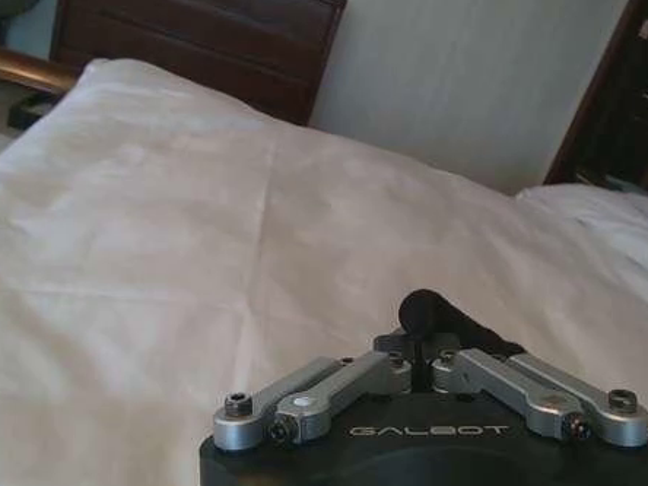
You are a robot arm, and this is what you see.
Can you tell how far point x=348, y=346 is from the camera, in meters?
That's 0.524 meters.
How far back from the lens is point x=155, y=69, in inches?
That's 47.7 inches.
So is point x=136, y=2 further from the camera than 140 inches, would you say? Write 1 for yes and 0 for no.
0
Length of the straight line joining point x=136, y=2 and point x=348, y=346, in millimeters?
Roughly 2355 millimeters.
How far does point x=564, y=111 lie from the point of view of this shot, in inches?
It's roughly 129.6 inches from the lens.
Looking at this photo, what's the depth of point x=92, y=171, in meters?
I'd estimate 0.704 meters.
